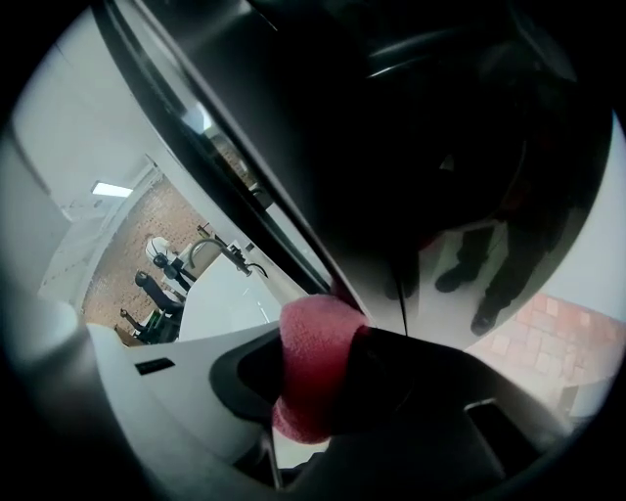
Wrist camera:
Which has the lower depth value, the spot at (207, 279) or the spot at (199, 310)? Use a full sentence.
Of the spot at (207, 279) and the spot at (199, 310), the shallower in depth is the spot at (199, 310).
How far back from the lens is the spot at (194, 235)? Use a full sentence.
The spot at (194, 235) has a depth from the camera of 2.70 m.
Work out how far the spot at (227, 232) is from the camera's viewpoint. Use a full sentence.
Relative to the camera, the spot at (227, 232) sits at a depth of 2.17 m.
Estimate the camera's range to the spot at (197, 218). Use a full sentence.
Along the camera's viewing axis, the spot at (197, 218) is 2.67 m out.
